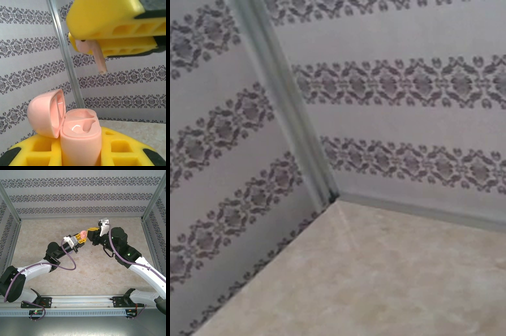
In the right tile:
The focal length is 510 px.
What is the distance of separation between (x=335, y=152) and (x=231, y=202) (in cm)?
20.2

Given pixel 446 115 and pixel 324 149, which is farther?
pixel 324 149

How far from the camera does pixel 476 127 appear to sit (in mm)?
681

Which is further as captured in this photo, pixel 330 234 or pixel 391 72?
pixel 330 234

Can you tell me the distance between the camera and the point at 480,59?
62.2 cm

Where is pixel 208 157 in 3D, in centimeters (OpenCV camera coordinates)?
(-20.1, -1.6, 81.3)

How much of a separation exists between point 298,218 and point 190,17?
0.384 meters

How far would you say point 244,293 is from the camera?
2.550 feet

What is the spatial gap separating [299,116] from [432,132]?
26.4 cm

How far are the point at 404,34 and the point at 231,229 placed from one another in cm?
41.9

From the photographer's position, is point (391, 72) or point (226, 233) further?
point (226, 233)

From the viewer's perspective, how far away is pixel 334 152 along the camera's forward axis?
92.1 centimetres

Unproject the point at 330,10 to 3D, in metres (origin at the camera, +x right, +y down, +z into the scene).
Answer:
(-0.009, -0.217, 0.742)

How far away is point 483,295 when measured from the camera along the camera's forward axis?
61.1 cm

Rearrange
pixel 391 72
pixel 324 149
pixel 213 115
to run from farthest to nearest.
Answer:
pixel 324 149 > pixel 213 115 > pixel 391 72

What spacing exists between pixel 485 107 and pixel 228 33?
412mm

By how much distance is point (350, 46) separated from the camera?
75.4 cm

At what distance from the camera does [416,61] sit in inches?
27.13

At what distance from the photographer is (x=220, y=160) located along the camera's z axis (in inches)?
32.60

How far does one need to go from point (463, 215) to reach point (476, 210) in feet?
0.070

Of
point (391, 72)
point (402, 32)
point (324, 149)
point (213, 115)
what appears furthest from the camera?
point (324, 149)

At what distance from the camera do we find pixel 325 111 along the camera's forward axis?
34.36 inches

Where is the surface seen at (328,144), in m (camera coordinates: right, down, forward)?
(-0.016, -0.041, 0.918)
